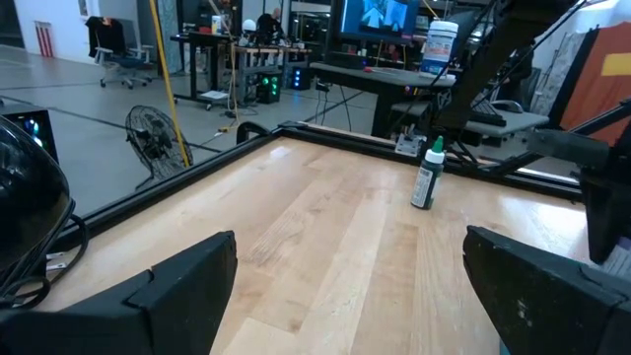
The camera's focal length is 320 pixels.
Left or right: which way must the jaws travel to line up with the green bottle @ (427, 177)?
right
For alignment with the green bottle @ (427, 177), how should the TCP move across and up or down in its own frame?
right: 16.6 cm and down: 11.7 cm
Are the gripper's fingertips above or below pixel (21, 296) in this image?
above
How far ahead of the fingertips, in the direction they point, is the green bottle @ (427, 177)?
about 39.3 cm
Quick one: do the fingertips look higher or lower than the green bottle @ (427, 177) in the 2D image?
lower
